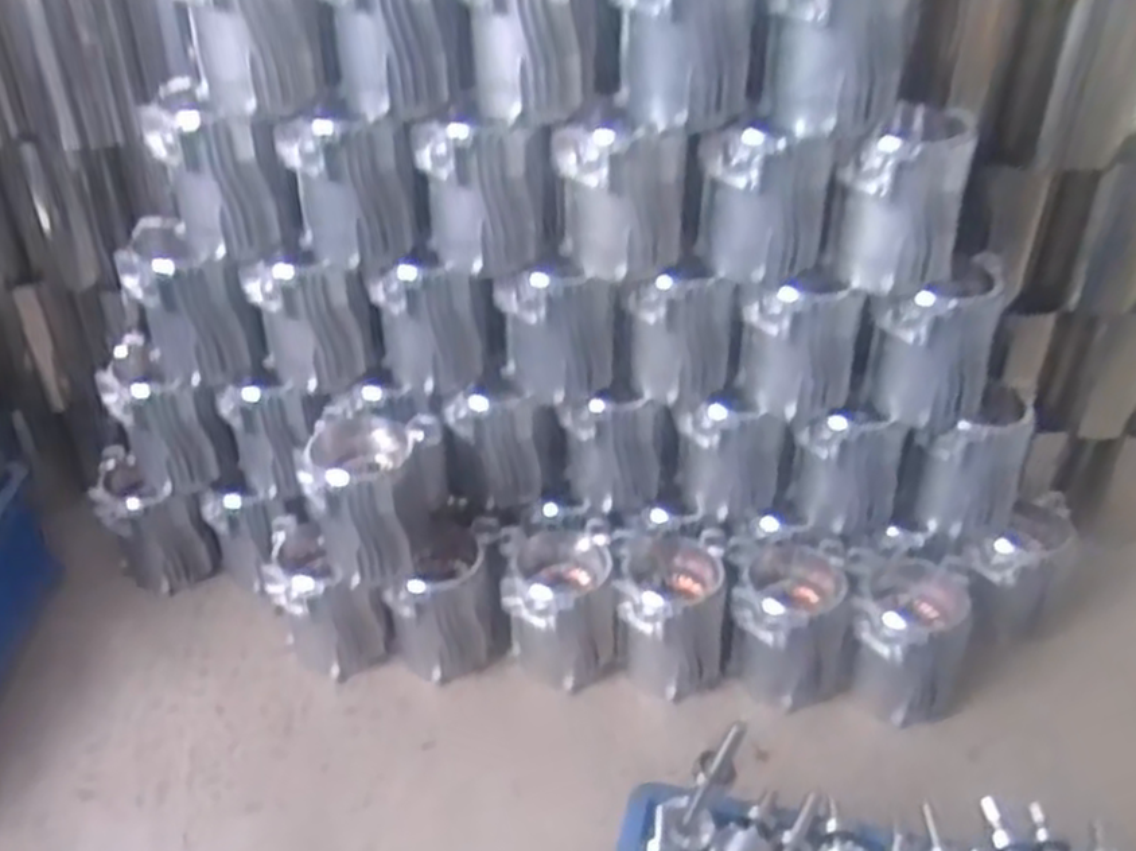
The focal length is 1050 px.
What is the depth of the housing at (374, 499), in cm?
100.7
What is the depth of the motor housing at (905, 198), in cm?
90.8
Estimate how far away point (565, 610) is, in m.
1.03
